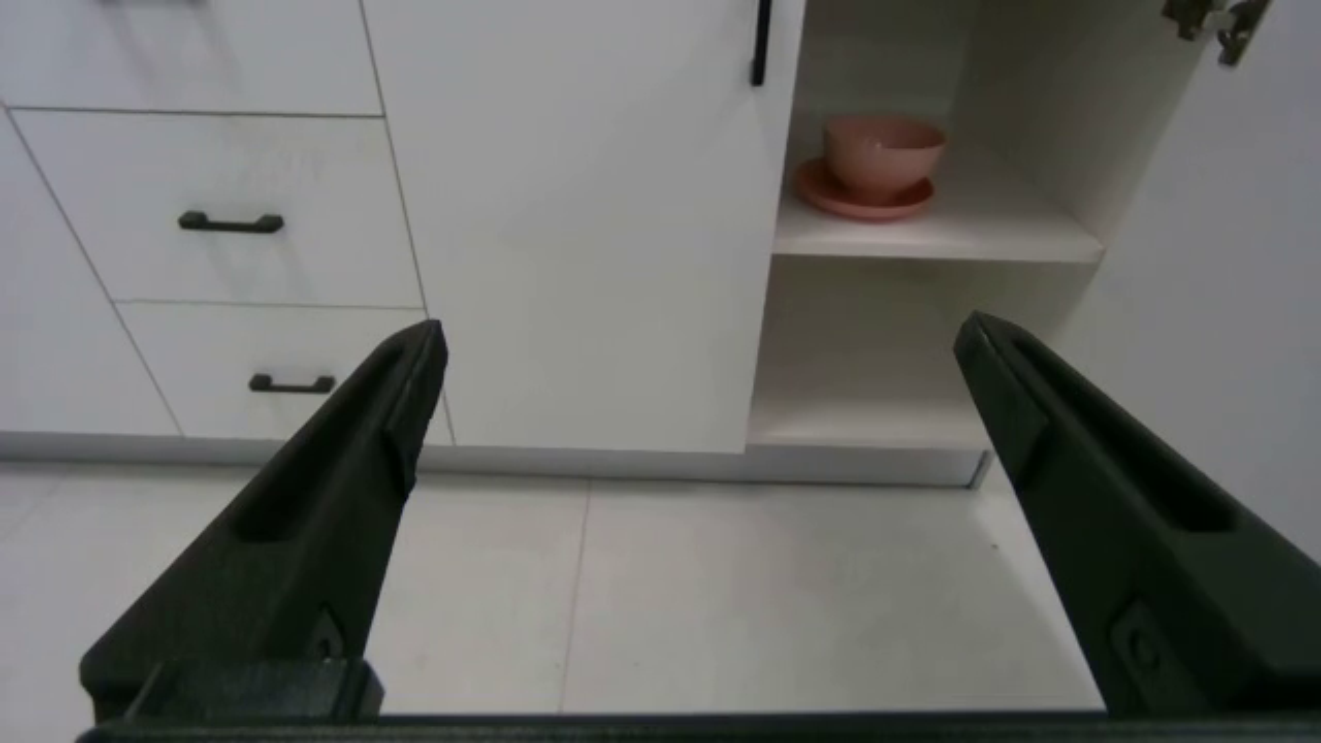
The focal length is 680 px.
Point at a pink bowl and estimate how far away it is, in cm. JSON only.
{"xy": [870, 162], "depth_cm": 79.2}
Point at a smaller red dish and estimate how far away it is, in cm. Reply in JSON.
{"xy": [818, 186], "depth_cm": 83.6}
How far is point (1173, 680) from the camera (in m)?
0.078
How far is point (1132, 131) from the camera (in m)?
0.720
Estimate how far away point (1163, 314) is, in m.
0.694
